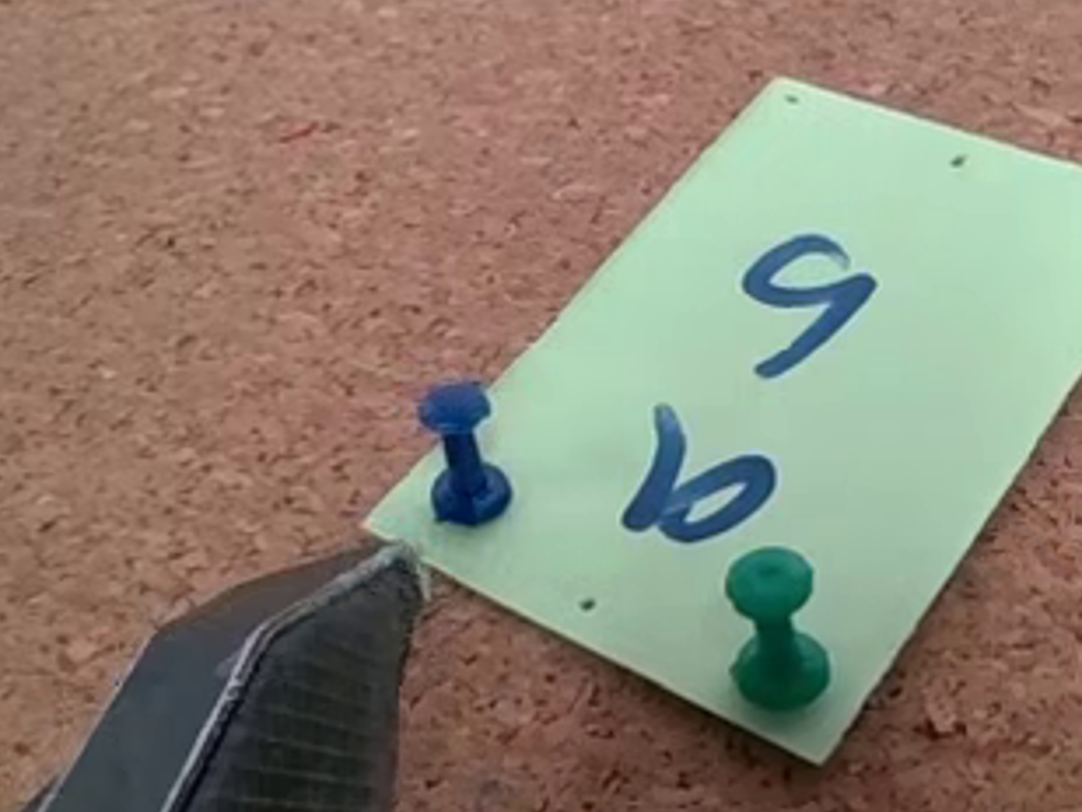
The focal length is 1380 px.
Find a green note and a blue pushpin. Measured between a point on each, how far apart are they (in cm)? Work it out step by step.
Green note: at (789, 393), depth: about 13.9 cm
Blue pushpin: at (463, 460), depth: about 12.8 cm
Gap in the image plane: about 3.2 cm
Depth gap = 13.9 - 12.8 = 1.1 cm
Total distance = sqrt(gap in the image plane^2 + depth gap^2) = sqrt(3.2^2 + 1.1^2) = 3.4 cm
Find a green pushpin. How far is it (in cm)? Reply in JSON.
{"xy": [775, 628], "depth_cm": 11.1}
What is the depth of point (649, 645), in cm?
12.2
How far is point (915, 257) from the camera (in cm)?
14.9
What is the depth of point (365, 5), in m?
0.189
